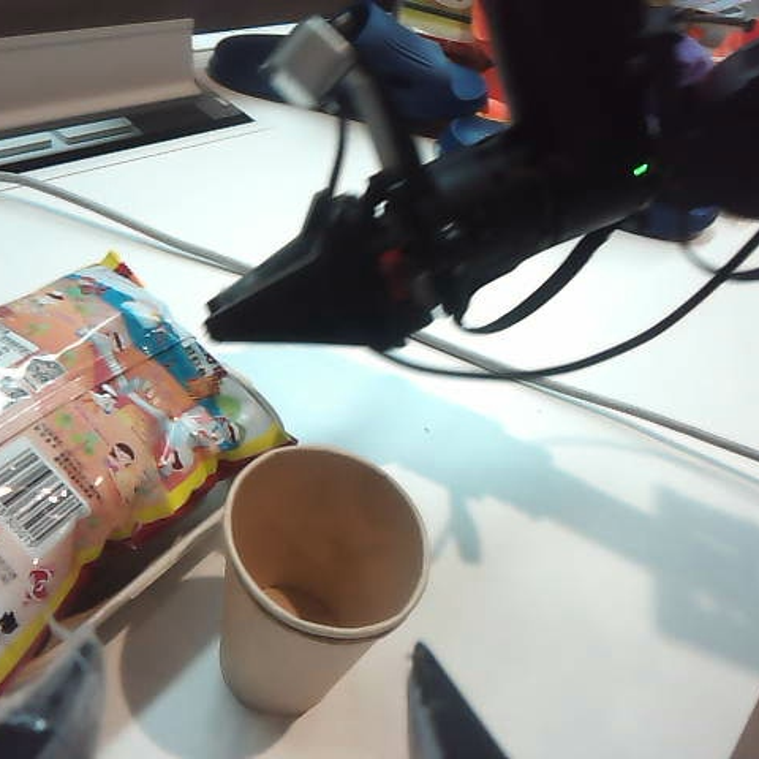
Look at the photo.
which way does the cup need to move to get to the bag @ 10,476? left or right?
left

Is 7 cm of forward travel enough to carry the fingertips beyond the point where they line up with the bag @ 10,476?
nope

